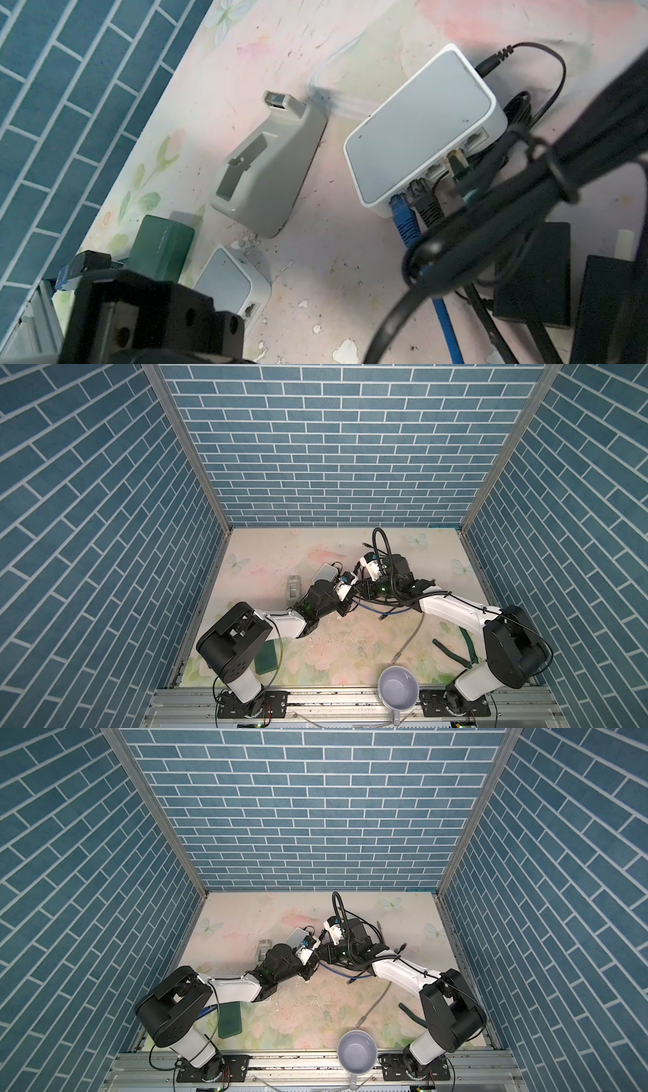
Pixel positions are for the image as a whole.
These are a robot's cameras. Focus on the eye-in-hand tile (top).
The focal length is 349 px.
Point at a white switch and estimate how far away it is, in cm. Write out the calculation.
Location: (418, 125)
Endpoints: (352, 177), (484, 81)
Apparent size = √((484 − 352)² + (177 − 81)²) = 163 px
Actual size ≈ 10.4 cm
Distance from the camera = focal length × actual size ÷ apparent size = 349 × 10.4 ÷ 163 = 22.3 cm
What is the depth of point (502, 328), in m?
0.20
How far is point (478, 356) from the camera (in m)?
0.20
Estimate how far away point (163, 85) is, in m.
0.60
